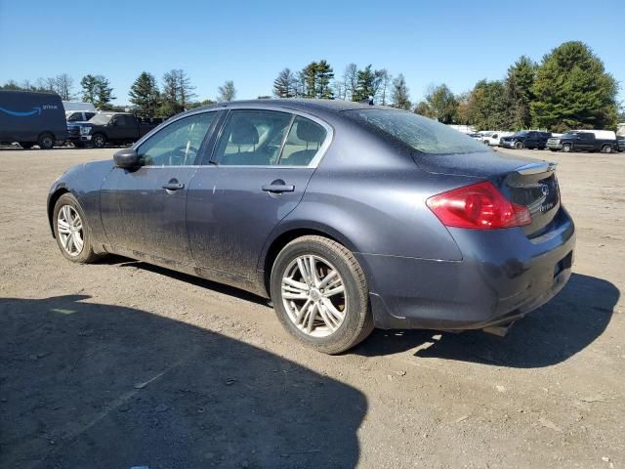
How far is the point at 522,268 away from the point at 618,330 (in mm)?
1590

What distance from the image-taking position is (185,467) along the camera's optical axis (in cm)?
225

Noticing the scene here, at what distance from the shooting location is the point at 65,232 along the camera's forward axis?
17.5 feet

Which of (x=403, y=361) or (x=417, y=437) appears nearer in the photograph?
(x=417, y=437)

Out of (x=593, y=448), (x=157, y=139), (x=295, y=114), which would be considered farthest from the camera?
(x=157, y=139)

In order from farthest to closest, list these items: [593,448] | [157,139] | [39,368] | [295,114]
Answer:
1. [157,139]
2. [295,114]
3. [39,368]
4. [593,448]

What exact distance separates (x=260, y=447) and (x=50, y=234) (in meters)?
5.40

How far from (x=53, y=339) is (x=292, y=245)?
176 cm

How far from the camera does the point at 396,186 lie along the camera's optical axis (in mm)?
2980

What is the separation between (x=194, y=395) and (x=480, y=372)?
1744 mm

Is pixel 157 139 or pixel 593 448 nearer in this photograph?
pixel 593 448

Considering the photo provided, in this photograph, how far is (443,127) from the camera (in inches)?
161

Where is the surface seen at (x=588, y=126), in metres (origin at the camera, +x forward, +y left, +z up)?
(68.88, -37.31, 14.59)

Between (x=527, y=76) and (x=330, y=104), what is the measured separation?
81.7 meters

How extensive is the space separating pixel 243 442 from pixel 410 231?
1.41 m

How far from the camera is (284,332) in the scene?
12.2ft

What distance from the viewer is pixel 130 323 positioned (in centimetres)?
378

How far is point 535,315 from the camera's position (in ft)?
13.3

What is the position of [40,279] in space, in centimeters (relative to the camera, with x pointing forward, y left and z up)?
(475, 253, -42)

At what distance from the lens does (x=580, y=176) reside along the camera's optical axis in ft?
55.4

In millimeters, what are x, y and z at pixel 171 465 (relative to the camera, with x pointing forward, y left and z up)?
(2264, 627, -1027)

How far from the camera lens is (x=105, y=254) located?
17.0 feet
